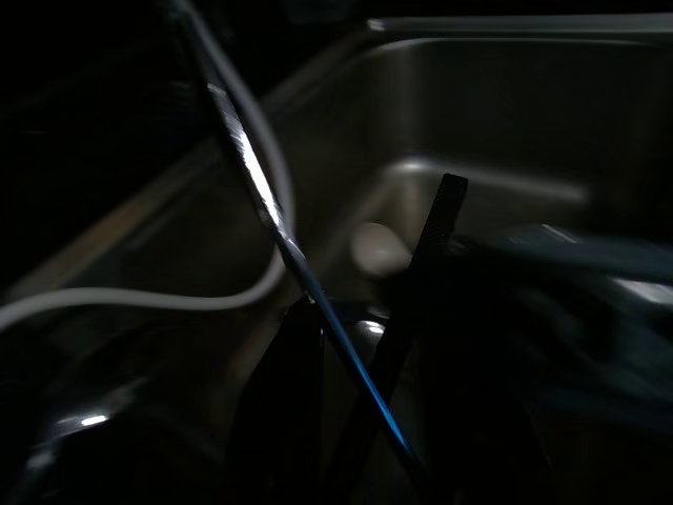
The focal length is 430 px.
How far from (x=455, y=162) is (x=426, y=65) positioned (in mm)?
132

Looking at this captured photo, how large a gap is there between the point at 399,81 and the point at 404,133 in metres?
0.068

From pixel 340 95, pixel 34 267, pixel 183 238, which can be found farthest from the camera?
pixel 340 95

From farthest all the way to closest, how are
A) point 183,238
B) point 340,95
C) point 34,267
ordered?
point 340,95
point 183,238
point 34,267

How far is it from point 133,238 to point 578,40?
0.479 meters

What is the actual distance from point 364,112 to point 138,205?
31.1 centimetres

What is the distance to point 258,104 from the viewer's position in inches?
16.19

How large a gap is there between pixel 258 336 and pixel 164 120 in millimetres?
220

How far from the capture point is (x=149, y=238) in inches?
12.79

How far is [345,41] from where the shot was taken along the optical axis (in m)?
0.510

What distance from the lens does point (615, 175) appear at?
499mm

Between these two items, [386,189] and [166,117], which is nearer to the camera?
[166,117]

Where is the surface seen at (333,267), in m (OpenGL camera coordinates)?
(-0.007, -0.022, -0.519)

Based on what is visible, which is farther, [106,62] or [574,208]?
[574,208]

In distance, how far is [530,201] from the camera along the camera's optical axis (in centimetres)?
54.1

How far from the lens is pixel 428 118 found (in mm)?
561

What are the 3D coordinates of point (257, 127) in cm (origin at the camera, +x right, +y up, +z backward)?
(-7.8, 11.4, -40.5)

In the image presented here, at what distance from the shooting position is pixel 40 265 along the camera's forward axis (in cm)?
27.6

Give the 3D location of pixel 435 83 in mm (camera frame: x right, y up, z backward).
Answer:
(119, 206, -534)

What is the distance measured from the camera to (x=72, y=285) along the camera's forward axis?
0.914ft

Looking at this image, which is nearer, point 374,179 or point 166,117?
point 166,117

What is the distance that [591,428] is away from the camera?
0.193 metres

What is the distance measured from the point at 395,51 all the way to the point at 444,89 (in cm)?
7.6
